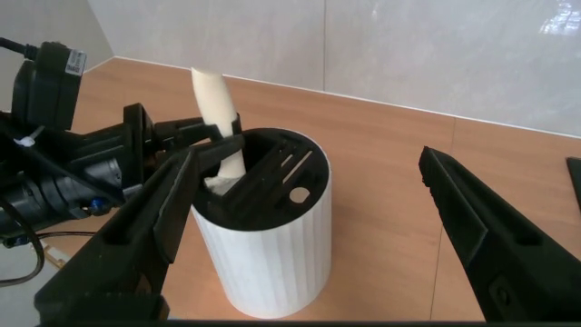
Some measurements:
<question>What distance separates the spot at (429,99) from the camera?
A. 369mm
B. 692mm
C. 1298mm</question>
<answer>B</answer>
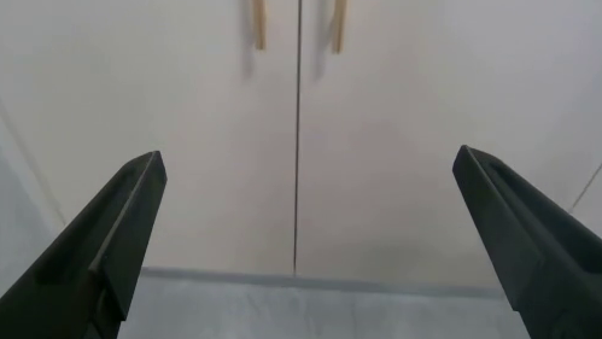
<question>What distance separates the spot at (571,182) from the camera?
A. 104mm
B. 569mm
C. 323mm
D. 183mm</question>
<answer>B</answer>
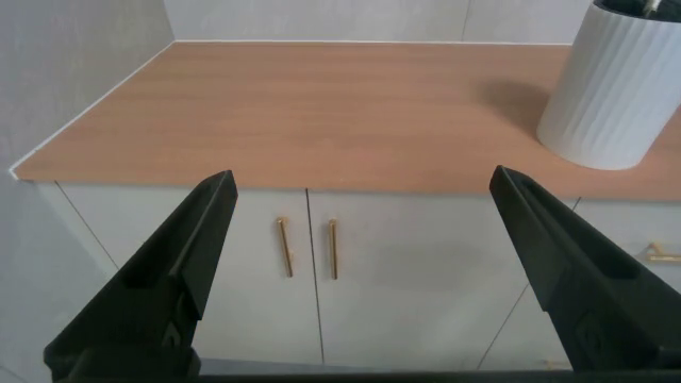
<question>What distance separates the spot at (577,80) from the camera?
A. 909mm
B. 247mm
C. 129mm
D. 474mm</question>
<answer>D</answer>
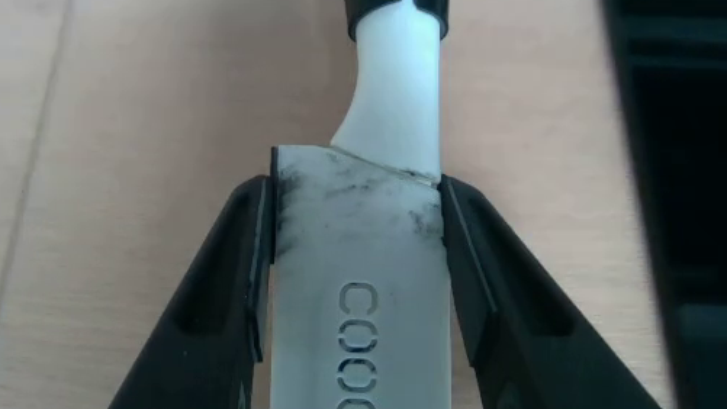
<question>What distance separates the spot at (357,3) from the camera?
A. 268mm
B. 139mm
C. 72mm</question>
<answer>B</answer>
